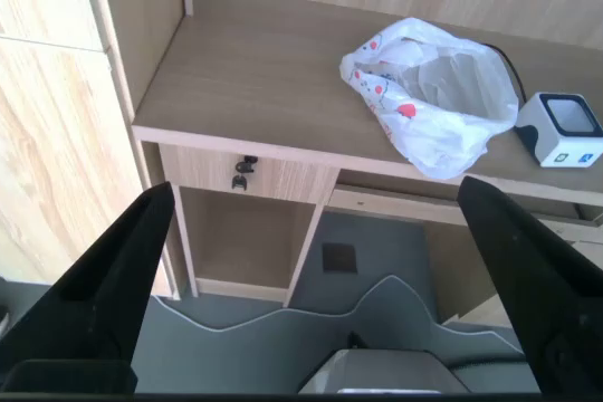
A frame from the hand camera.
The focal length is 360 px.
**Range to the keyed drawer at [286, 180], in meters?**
About 0.611 m from the camera.

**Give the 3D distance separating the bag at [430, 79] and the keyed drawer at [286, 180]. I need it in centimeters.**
Looks like 33.7 cm.

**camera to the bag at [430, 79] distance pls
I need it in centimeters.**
I'd estimate 67.1 cm.

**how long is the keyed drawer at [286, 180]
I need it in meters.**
It's 0.287 m long.

